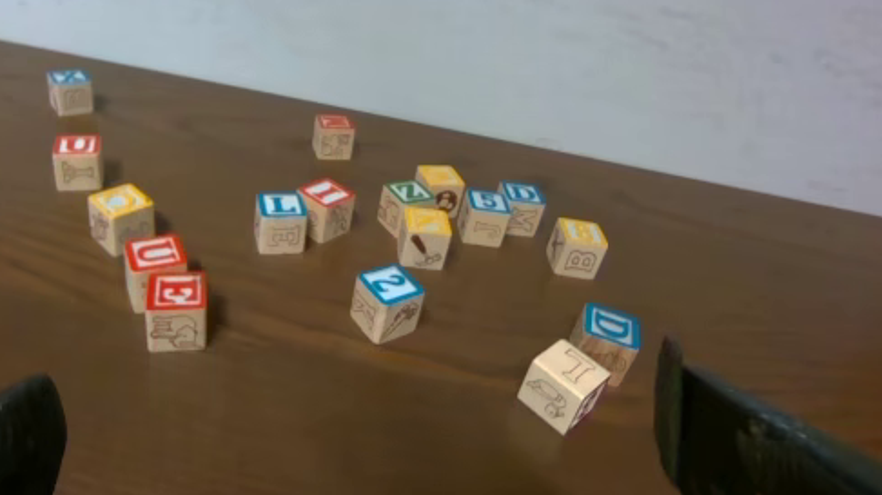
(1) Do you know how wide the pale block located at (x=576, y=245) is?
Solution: Approx. 4 centimetres.
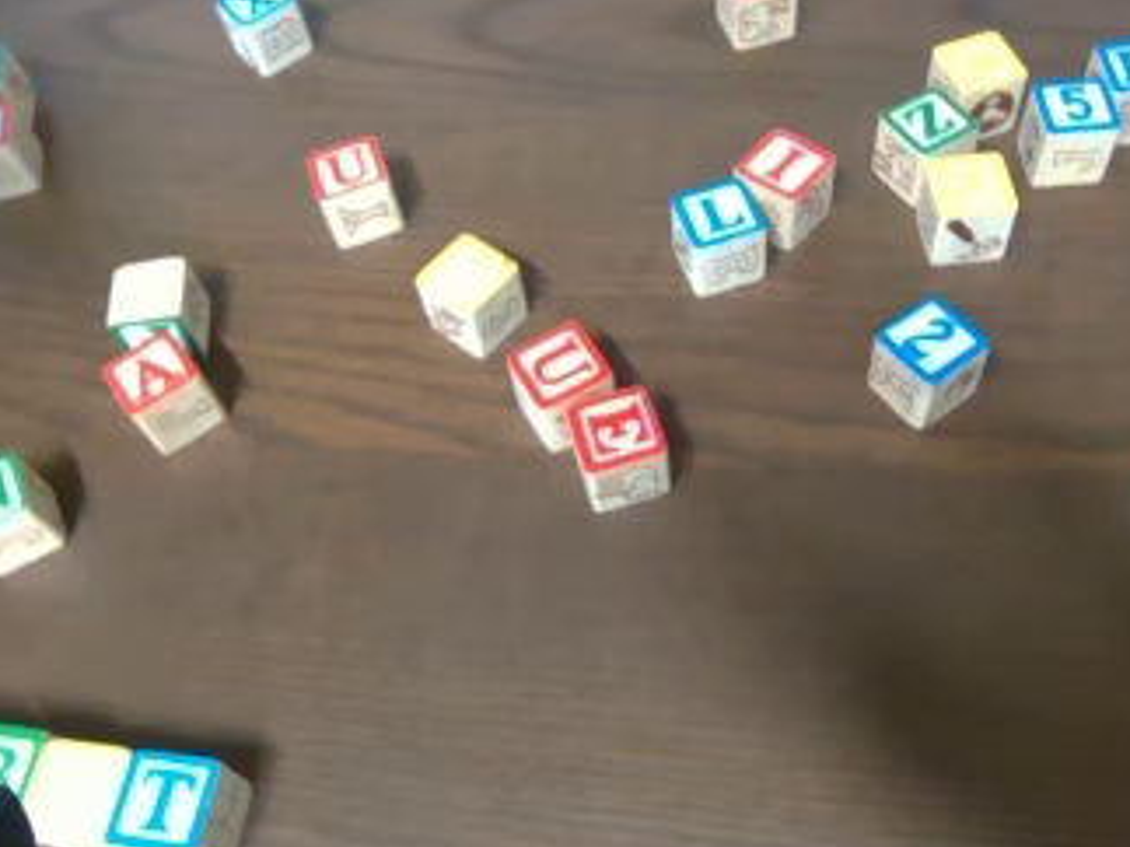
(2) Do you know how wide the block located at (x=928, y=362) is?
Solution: Approx. 4 centimetres.
